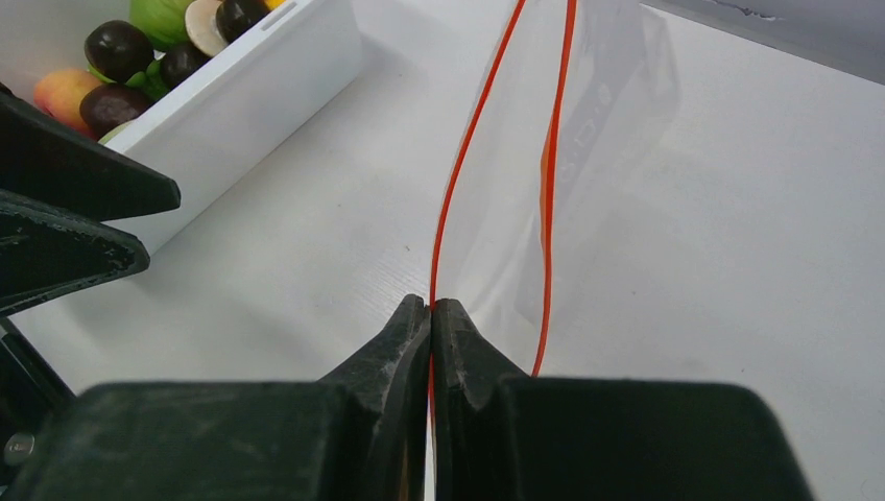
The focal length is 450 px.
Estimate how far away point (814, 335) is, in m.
0.363
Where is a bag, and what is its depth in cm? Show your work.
Position in the image: (579, 96)
Edges: (463, 137), (611, 198)
Apparent span = √((611 - 463)² + (198 - 137)²) = 160 px
True span ≈ 16.1 cm
Depth = focal length × true span / apparent span = 450 × 16.1 / 160 = 45.3 cm
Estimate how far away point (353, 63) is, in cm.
50.8
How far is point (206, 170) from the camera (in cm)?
44.5
